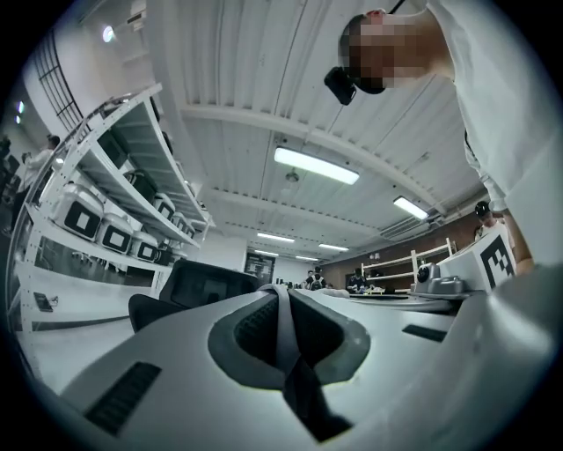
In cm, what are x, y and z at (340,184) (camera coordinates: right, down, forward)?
(108.9, -73.8, 232.8)

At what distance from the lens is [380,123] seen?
1198mm

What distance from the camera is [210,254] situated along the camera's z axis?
4.103 metres

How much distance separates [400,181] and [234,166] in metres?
2.907

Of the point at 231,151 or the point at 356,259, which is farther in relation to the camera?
the point at 356,259

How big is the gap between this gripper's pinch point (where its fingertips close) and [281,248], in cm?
431.9

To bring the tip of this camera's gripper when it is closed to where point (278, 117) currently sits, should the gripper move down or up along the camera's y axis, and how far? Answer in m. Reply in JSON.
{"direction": "up", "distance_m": 1.337}

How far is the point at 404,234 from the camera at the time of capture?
128.67 inches

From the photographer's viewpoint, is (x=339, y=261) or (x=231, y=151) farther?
(x=339, y=261)

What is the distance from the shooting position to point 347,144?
149.4 centimetres

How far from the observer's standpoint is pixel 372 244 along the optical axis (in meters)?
4.160

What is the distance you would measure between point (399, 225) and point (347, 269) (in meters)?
2.381

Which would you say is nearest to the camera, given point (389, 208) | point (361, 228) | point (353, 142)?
point (353, 142)

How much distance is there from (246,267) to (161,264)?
3205 mm

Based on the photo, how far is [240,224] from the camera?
4.336 meters

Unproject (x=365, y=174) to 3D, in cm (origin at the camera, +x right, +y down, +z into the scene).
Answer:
(141.6, -84.0, 199.1)

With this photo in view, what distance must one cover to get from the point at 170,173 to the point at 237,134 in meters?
1.144

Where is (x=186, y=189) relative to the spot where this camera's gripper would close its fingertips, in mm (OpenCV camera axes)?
(-1048, -419, 1113)

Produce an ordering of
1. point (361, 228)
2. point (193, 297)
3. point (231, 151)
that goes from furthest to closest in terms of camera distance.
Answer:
point (361, 228) → point (231, 151) → point (193, 297)

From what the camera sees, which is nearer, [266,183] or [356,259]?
[266,183]

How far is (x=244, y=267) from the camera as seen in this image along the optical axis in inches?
163.85

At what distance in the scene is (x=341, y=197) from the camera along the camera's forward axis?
267.1 centimetres

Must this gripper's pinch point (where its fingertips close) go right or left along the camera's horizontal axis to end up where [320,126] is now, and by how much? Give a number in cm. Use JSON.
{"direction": "right", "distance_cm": 47.6}

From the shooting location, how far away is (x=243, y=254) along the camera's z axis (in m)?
4.416

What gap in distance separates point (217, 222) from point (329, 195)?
3376 mm

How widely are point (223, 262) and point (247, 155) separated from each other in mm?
3528

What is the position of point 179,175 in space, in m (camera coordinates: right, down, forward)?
(-0.979, -0.454, 1.027)
